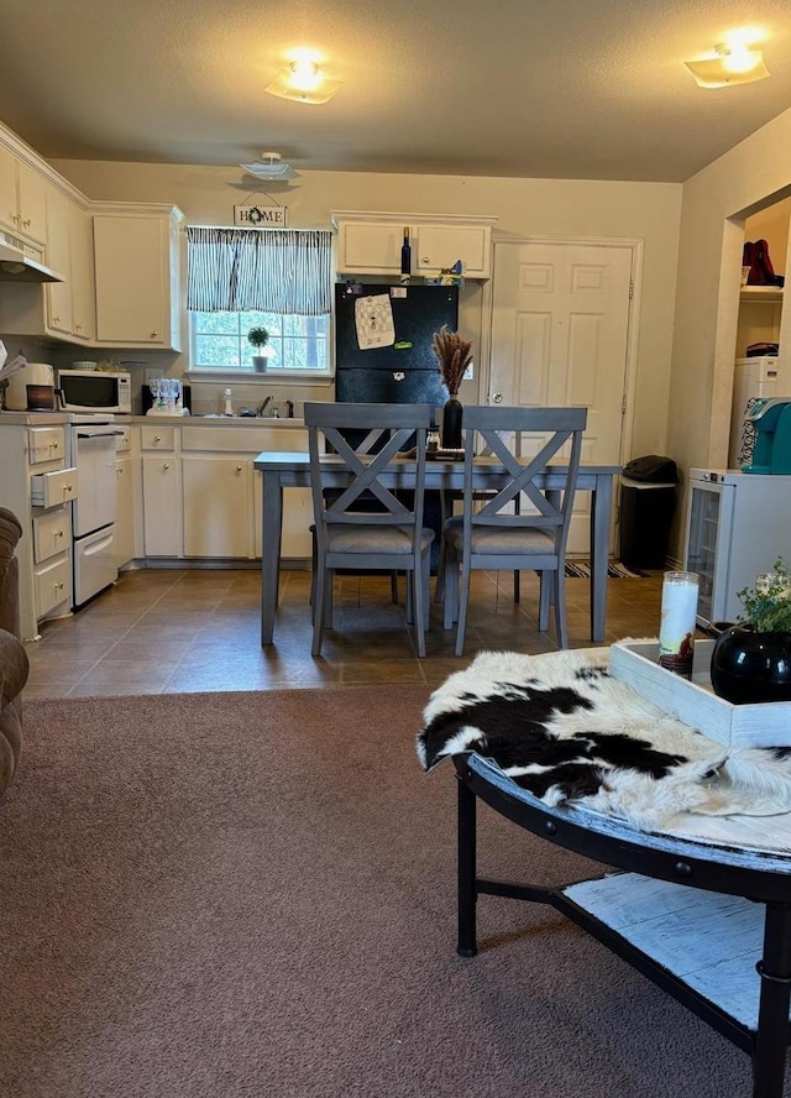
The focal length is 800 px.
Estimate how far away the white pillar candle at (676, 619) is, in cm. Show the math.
Endpoints: (682, 571), (674, 672)
Actual size ≈ 17.7 cm
Size in the image = sqrt((682 - 674)^2 + (672 - 571)^2) = 101 px
Distance = focal length * actual size / size in the image = 800 * 17.7 / 101 = 140.2 cm
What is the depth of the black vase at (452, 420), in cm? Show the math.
Endpoints: (452, 396), (451, 450)
Actual size ≈ 24.6 cm
Size in the image = sqrt((452 - 451)^2 + (450 - 396)^2) = 54 px
Distance = focal length * actual size / size in the image = 800 * 24.6 / 54 = 364.4 cm
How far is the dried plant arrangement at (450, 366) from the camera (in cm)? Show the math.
Endpoints: (437, 331), (457, 397)
Actual size ≈ 30.0 cm
Size in the image = sqrt((457 - 437)^2 + (397 - 331)^2) = 69 px
Distance = focal length * actual size / size in the image = 800 * 30.0 / 69 = 347.8 cm
